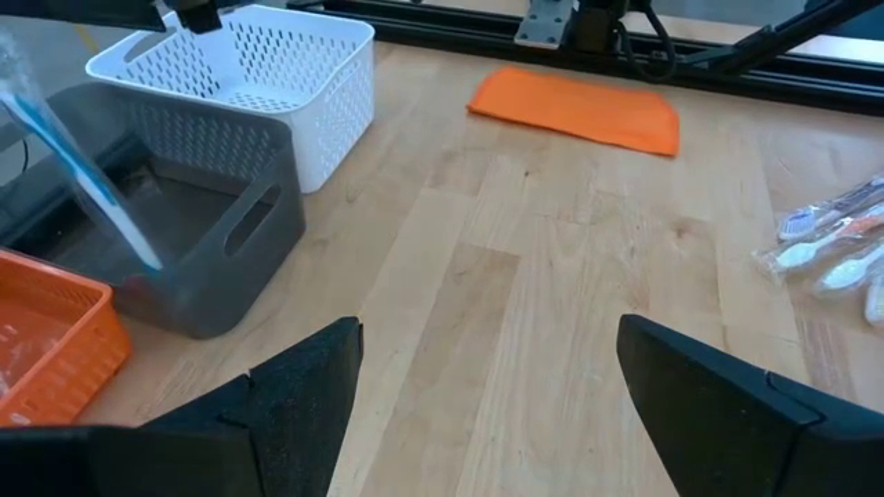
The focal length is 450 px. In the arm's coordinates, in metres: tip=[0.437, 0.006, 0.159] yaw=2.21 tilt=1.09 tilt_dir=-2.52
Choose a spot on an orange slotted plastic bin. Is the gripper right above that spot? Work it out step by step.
Orange slotted plastic bin: pixel (65, 345)
Where the gripper would land: below the image
Gap right in the image ≈ -0.202 m
Gap up in the image ≈ 0.060 m
Image right, in the arm's axes = (cos(yaw), sin(yaw)) = (cos(2.21), sin(2.21)) = (-0.597, 0.803)
Image up, in the arm's axes = (-sin(yaw), cos(yaw)) = (-0.803, -0.597)
Move = gap right × image right + gap up × image up = -0.202 × (-0.597, 0.803) + 0.060 × (-0.803, -0.597) = (0.072, -0.198) m
Target = tip + move = (0.437, 0.006) + (0.072, -0.198) = (0.509, -0.192) m
Distance to move = √(0.072² + (-0.198)²) = 0.211 m
Lined up (within 0.02 m)? 0.211 ≥ 0.02, so no
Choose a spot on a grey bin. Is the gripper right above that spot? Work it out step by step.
Grey bin: pixel (195, 159)
Where the gripper would land: below the image
Gap right in the image ≈ -0.216 m
Gap up in the image ≈ 0.250 m
Image right, in the arm's axes = (cos(yaw), sin(yaw)) = (cos(2.21), sin(2.21)) = (-0.597, 0.803)
Image up, in the arm's axes = (-sin(yaw), cos(yaw)) = (-0.803, -0.597)
Move = gap right × image right + gap up × image up = -0.216 × (-0.597, 0.803) + 0.250 × (-0.803, -0.597) = (-0.072, -0.323) m
Target = tip + move = (0.437, 0.006) + (-0.072, -0.323) = (0.365, -0.317) m
Distance to move = √((-0.072)² + (-0.323)²) = 0.331 m
Lined up (within 0.02 m)? 0.331 ≥ 0.02, so no
